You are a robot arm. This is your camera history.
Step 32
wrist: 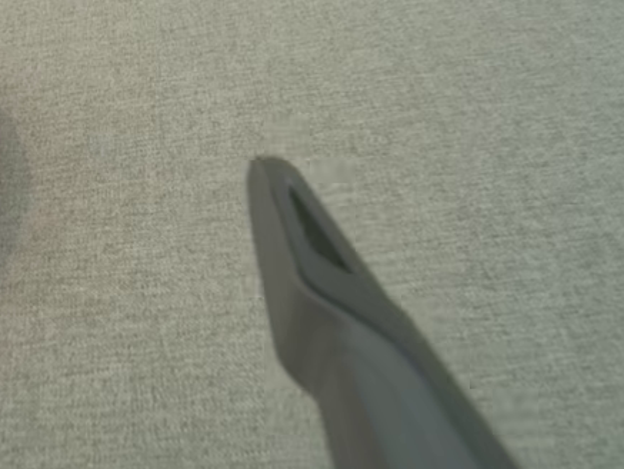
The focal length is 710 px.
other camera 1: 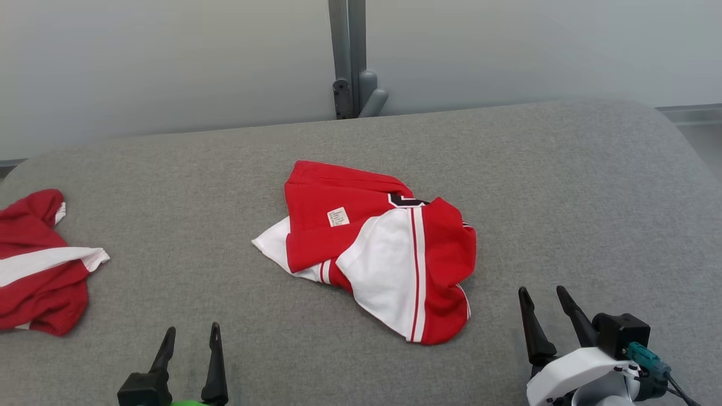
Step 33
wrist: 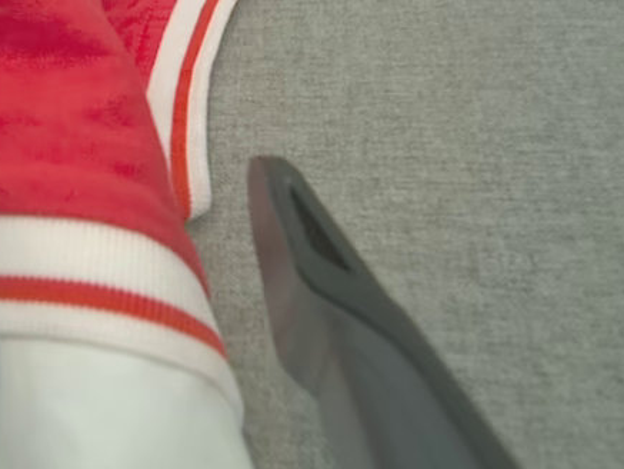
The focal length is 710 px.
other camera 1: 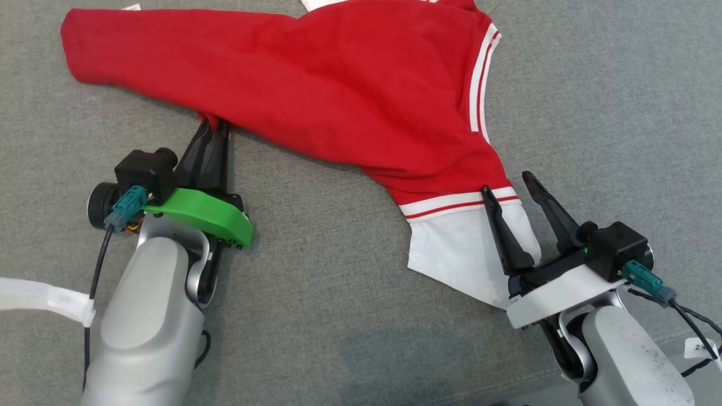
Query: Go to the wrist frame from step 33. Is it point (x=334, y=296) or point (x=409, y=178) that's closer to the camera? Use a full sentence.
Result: Comparing point (x=334, y=296) with point (x=409, y=178), the nearer to the camera is point (x=334, y=296).
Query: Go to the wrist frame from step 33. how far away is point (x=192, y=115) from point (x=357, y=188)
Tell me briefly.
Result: Going straight from point (x=357, y=188) to point (x=192, y=115) covers 3.9 cm.
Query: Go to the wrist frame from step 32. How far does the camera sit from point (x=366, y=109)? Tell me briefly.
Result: The distance from the camera to point (x=366, y=109) is 23.5 cm.
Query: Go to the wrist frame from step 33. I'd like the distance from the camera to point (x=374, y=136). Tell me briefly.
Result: Point (x=374, y=136) sits 16.6 cm from the camera.
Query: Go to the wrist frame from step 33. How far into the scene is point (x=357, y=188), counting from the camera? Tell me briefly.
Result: The photo places point (x=357, y=188) at a depth of 15.7 cm.
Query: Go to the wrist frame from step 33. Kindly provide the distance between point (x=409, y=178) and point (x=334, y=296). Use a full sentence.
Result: A string stretched from point (x=409, y=178) to point (x=334, y=296) would measure 7.6 cm.
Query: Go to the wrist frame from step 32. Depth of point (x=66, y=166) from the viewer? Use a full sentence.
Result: The estimated depth of point (x=66, y=166) from the camera is 21.8 cm.
